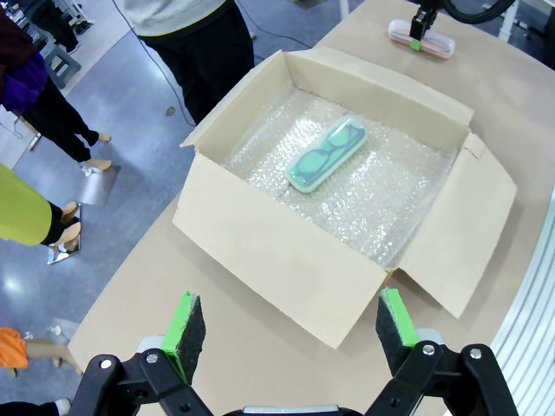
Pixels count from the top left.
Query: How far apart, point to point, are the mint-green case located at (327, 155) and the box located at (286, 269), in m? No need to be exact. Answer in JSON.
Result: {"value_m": 0.21}
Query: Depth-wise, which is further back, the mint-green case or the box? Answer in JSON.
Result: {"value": "mint-green case"}
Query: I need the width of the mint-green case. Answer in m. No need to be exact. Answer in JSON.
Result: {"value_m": 0.06}
